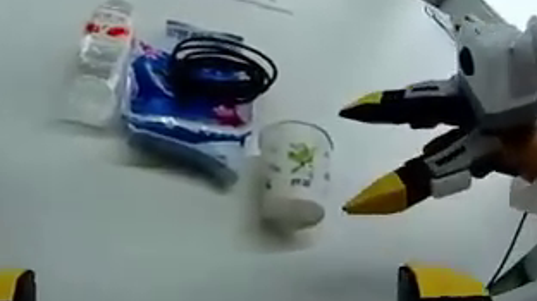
The way the bottle at pixel (109,31) must go, vertically in the frame, to land at the white paper cup at pixel (296,150) is down.
With respect to the bottle at pixel (109,31), the white paper cup at pixel (296,150) is positioned to the right in the frame.
